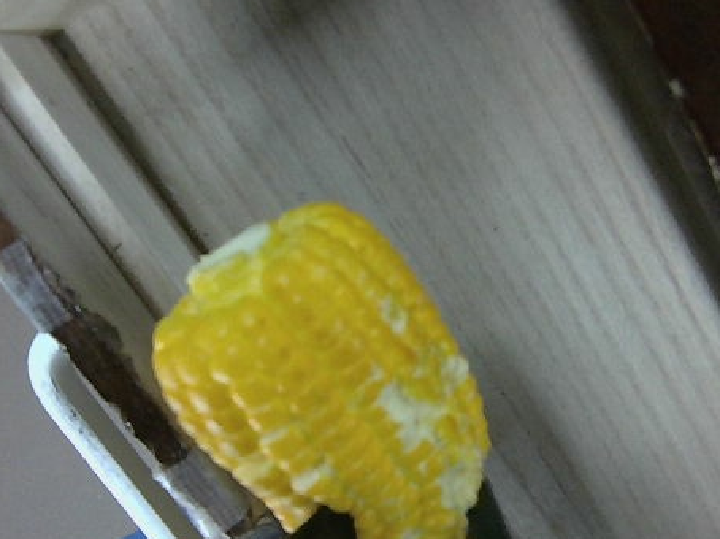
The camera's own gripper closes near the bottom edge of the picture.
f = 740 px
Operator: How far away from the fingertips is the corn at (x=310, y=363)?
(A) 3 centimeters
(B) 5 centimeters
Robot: B
